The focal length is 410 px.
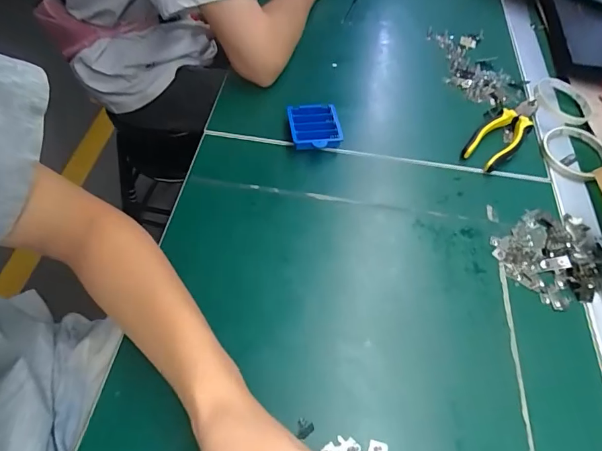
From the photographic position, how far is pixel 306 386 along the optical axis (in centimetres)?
36.7

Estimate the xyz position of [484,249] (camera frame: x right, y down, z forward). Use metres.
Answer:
(0.202, 0.027, 0.461)

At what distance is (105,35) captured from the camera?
73.0 centimetres

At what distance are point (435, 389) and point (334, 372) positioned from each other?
0.09 metres

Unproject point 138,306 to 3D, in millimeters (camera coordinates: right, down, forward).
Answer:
(-136, 67, 337)

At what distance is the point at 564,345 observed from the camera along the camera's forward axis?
1.346 ft

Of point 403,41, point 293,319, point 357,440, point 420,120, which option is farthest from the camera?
point 403,41

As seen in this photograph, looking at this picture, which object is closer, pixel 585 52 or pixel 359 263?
pixel 359 263

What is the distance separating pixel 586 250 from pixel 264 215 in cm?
35.6

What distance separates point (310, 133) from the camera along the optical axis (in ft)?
1.69

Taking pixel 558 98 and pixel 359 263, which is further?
pixel 558 98

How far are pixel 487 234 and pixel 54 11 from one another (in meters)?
0.83

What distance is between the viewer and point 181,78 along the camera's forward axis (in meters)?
0.83

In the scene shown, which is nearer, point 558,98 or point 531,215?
point 531,215

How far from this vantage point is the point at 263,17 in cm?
55.3

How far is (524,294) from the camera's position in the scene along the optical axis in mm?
436

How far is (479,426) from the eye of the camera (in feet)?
1.18

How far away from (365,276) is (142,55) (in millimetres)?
617

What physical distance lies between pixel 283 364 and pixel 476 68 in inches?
20.88

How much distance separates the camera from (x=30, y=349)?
0.42 metres

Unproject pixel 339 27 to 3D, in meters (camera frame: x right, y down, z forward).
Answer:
(0.064, -0.331, 0.671)

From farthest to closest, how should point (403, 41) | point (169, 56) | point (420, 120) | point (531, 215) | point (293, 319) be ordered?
point (169, 56) > point (403, 41) > point (420, 120) > point (531, 215) > point (293, 319)

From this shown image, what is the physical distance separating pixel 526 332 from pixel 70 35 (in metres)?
0.86
